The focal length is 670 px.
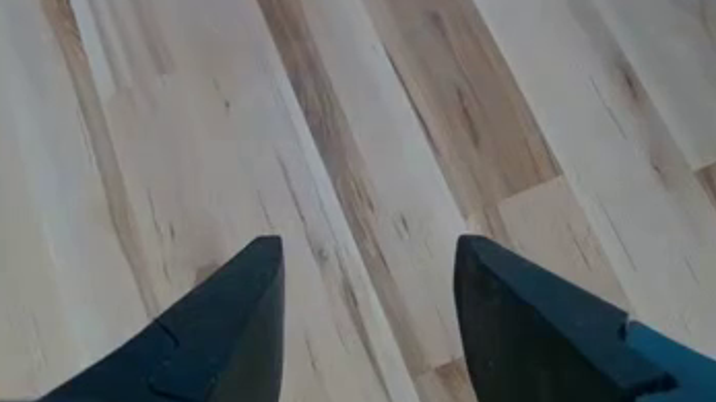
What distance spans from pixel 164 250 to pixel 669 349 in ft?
0.823

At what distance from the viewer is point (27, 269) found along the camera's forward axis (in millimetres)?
302

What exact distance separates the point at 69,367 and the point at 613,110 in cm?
25.5

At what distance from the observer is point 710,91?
271mm

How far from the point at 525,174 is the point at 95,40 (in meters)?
0.211

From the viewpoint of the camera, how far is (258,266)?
92mm

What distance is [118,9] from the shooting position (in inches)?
12.51

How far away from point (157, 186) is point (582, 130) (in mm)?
184

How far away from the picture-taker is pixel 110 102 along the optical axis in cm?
31.0

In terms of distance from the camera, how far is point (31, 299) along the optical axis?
0.299 m

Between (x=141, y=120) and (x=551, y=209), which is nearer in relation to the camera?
(x=551, y=209)

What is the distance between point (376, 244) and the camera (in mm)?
281

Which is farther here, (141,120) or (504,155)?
(141,120)

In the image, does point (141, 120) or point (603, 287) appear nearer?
point (603, 287)

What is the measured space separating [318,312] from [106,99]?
0.143 m

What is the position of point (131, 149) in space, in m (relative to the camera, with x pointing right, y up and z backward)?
(-0.105, 0.024, -0.304)

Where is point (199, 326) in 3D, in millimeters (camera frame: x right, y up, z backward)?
(-17, -14, -73)

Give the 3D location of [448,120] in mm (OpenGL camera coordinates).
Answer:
(38, 34, -285)

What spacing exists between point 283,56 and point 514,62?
0.332ft

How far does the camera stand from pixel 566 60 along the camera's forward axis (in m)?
0.282

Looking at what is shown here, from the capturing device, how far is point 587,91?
10.96 inches

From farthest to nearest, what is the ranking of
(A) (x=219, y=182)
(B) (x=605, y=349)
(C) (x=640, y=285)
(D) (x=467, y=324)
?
(A) (x=219, y=182)
(C) (x=640, y=285)
(D) (x=467, y=324)
(B) (x=605, y=349)

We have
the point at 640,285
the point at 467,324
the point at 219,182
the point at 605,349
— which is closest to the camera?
the point at 605,349
